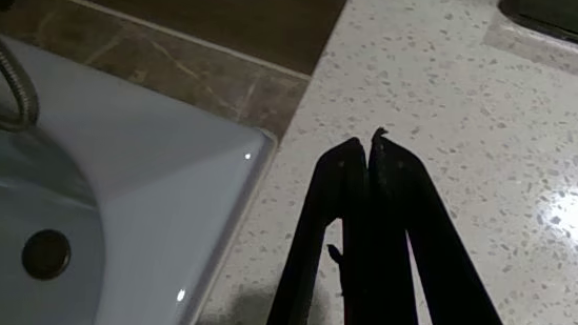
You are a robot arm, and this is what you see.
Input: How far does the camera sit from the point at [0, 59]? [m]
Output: 0.635 m
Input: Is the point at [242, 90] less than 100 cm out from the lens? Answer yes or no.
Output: yes
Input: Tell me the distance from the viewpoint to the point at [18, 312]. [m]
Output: 1.031 m
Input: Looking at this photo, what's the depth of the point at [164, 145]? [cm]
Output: 67.3 cm
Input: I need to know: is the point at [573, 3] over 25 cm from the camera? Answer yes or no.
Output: yes
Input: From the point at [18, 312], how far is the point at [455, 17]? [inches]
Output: 33.8 in
